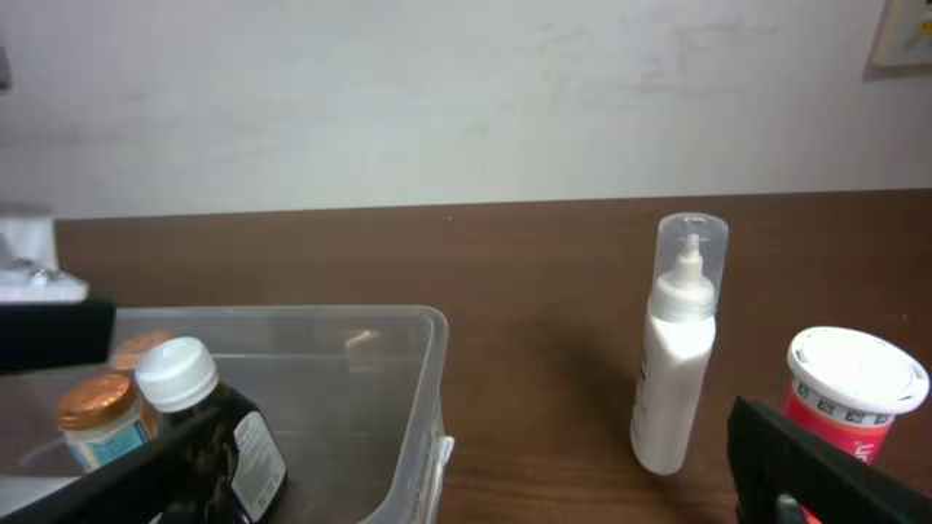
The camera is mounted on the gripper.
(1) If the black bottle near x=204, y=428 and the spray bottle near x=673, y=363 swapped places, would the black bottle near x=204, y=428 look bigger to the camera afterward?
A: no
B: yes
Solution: A
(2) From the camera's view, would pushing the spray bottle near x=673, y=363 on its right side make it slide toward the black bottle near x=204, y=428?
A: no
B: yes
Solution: B
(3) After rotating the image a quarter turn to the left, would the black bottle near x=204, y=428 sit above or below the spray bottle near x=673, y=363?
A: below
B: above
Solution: A
